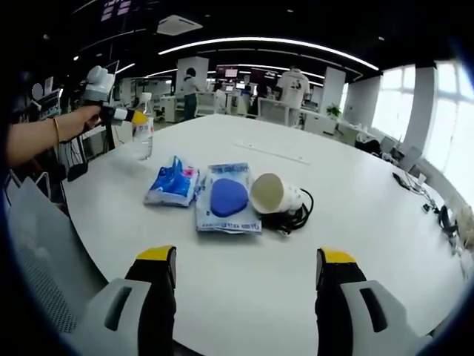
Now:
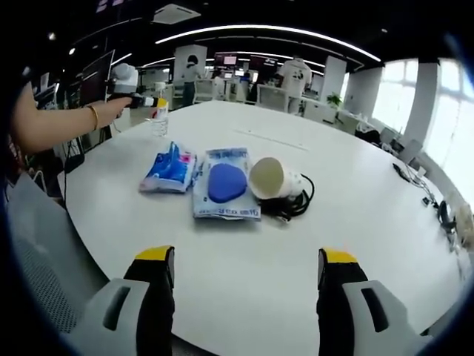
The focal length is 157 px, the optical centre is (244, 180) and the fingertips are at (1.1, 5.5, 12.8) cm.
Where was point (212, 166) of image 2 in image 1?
[215, 181]
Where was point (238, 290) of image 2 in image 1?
[238, 299]
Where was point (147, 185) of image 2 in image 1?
[151, 198]
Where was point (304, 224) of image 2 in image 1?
[304, 236]
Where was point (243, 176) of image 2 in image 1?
[244, 191]
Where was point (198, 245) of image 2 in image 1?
[200, 258]
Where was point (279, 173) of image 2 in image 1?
[279, 188]
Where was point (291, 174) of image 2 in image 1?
[291, 188]
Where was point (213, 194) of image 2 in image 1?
[216, 209]
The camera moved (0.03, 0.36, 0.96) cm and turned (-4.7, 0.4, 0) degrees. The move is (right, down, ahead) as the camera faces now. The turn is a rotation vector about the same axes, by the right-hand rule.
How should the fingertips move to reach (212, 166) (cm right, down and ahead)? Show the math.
Match in image 1: (215, 181)
Lens distortion: small
With the camera's turn undone = (215, 181) rotated by (4.7, -0.4, 0) degrees = (214, 168)
Parallax in x = 214 − 212 = 2 px, too small to triangulate
Depth ≈ 34.0 cm
Right of the camera = (x − centre x) × depth / focal length = (212 − 244) × 34.0 / 157 = -6.9 cm
Down from the camera = (y − centre y) × depth / focal length = (166 − 180) × 34.0 / 157 = -3.0 cm
From the fingertips = (right, down, depth) − fingertips = (-6.9, -3.0, 34.0) − (1.1, 5.5, 12.8) = (-8.0, -8.5, 21.2) cm
If I closed now, would that point be between the fingertips? no
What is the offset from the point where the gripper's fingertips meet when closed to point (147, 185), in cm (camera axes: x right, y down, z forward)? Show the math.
Match in image 1: (151, 198)
Lens distortion: too large to triangulate
Depth ≈ 25.5 cm
Right of the camera ≈ -18.2 cm
Down from the camera ≈ 0.8 cm
From the fingertips = (right, down, depth) − fingertips = (-18.2, 0.8, 25.5) − (1.1, 5.5, 12.8) = (-19.3, -4.7, 12.7) cm
If I closed now, would that point be between the fingertips? no
